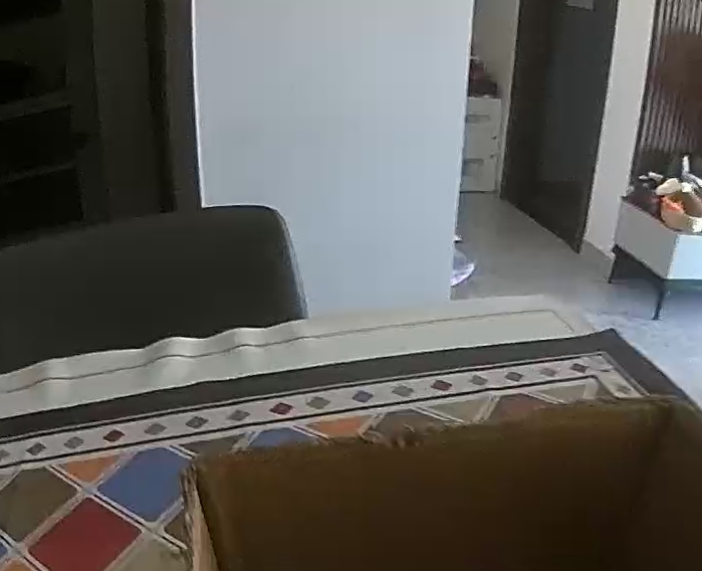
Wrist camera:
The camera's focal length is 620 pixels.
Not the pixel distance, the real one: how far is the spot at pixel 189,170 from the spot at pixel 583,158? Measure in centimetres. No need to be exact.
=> 227 centimetres
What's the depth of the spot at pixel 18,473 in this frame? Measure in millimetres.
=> 441 millimetres
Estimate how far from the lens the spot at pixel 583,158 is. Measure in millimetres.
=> 2950 millimetres
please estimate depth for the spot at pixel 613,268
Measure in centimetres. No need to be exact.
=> 257 centimetres
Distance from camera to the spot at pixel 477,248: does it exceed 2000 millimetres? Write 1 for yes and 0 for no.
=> 1
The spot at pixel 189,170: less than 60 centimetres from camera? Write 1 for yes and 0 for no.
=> 0
